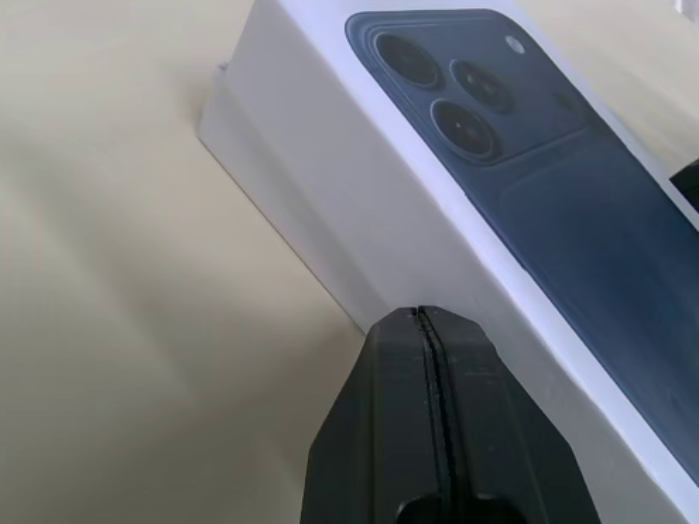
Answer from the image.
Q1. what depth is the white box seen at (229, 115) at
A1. 12 centimeters

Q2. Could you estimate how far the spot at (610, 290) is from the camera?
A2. 10 centimeters

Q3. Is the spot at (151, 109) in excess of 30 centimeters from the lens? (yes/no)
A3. No

